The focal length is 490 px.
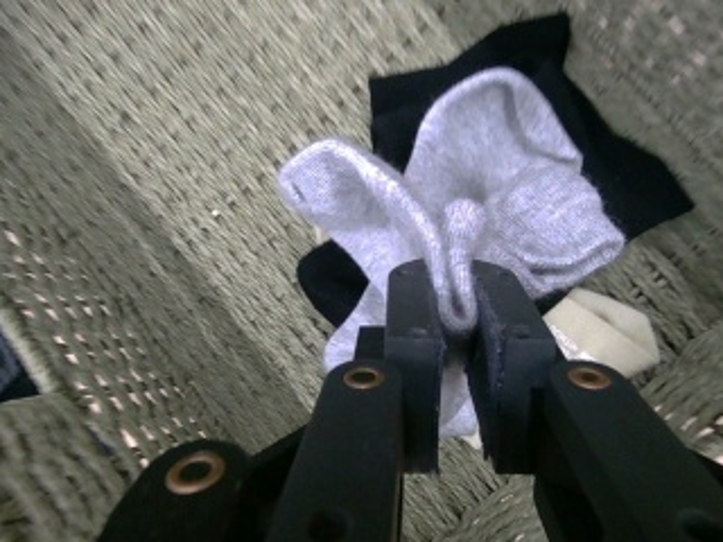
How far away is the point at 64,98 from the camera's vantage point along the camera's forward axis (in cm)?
26.6

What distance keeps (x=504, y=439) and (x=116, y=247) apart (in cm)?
23.6

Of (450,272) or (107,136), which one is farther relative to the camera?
(107,136)

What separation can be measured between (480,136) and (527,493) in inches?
5.64

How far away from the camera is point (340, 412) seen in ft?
0.214

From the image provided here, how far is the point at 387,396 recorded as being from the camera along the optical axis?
0.068 meters

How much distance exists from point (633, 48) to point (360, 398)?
19.9 cm

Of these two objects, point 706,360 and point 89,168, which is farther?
point 89,168

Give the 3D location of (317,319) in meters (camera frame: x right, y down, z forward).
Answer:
(-0.020, 0.023, 0.238)

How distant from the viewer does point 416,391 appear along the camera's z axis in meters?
0.079

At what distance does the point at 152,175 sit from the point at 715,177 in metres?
0.263

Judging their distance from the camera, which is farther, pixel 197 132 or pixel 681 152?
pixel 197 132

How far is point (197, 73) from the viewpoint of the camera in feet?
0.827

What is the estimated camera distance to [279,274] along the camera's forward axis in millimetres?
242

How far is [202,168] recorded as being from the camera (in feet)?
0.823

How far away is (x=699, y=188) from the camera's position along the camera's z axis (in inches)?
7.87

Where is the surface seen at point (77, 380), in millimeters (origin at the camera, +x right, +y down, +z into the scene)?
(-109, 42, 198)

